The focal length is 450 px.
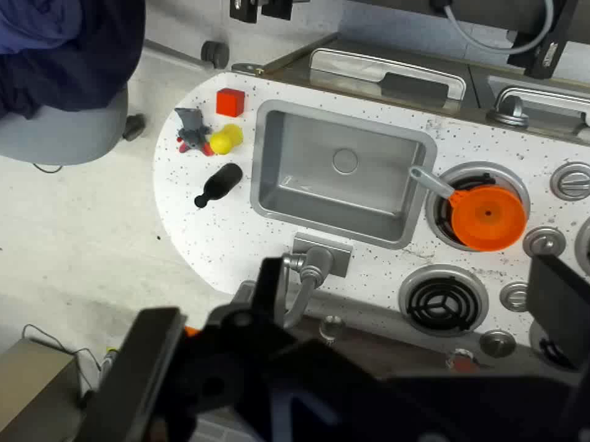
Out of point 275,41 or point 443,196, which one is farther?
point 275,41

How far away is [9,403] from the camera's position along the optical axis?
1.736 m

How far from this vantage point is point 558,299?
13.4cm

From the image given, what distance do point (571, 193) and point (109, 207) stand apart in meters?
1.349

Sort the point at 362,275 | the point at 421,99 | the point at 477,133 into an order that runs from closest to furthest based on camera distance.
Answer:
the point at 477,133
the point at 421,99
the point at 362,275

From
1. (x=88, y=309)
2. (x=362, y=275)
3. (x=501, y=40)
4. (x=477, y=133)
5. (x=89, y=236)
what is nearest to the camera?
(x=477, y=133)

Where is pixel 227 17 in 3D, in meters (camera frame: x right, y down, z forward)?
(-0.164, -0.502, 1.129)

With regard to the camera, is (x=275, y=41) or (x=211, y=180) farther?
(x=275, y=41)

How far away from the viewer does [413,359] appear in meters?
0.685

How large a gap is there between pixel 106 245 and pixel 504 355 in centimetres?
133.2

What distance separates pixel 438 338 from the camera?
2.295ft

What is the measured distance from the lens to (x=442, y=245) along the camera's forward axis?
25.20 inches

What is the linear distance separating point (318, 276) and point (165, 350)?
0.540 metres

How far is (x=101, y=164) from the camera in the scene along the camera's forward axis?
143.7 centimetres

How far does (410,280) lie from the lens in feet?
2.209

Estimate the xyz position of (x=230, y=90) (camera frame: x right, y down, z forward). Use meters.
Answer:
(-0.087, -0.177, 0.619)

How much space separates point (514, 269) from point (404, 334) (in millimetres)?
201

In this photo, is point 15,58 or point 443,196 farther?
point 15,58

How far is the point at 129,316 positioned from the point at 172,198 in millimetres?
1142

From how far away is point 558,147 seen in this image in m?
0.530

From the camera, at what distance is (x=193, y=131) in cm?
64.8

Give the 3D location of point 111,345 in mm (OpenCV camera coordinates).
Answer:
(-714, 488, 1830)

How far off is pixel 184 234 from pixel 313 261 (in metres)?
0.240
